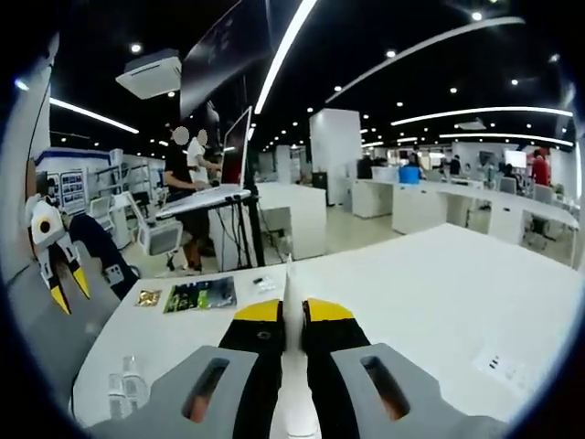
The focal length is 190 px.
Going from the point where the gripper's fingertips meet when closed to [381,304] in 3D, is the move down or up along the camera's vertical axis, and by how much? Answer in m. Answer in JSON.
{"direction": "down", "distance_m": 0.106}

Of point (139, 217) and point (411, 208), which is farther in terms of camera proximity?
point (411, 208)

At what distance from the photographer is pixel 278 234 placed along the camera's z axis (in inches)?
90.12

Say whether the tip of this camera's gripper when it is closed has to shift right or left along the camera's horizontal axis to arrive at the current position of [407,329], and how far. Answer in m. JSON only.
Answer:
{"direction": "right", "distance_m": 0.165}

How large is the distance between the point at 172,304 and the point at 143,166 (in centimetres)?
602.6

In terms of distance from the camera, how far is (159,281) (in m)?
0.393

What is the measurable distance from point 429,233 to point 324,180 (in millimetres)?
4011

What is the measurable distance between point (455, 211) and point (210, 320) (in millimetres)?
3135

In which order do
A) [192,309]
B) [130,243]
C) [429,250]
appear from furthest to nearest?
1. [130,243]
2. [429,250]
3. [192,309]

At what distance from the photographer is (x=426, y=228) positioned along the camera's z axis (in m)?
2.113

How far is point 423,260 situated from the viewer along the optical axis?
42.8cm

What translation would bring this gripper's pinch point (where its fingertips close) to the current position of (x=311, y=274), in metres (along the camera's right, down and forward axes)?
(0.028, 0.080, 0.301)

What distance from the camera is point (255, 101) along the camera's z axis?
3.499m

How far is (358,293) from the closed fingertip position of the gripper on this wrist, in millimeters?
264

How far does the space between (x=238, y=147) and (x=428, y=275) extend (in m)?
0.626

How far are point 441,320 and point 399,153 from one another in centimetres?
538.4

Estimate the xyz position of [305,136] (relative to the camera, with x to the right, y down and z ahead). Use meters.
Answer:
(0.317, -2.186, 5.028)

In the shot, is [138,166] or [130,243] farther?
[138,166]

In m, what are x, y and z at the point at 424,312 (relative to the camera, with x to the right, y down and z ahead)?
(0.229, 0.169, 0.251)

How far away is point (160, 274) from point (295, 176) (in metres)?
4.035

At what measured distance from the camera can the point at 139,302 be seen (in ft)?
0.967

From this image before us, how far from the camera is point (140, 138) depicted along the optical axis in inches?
151.96

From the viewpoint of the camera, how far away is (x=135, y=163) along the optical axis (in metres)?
4.042

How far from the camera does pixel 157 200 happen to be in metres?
4.869

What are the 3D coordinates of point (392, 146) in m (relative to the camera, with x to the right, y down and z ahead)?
(2.868, -2.017, 4.871)

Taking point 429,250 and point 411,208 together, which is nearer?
point 429,250

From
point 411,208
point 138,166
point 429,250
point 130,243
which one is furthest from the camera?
point 138,166
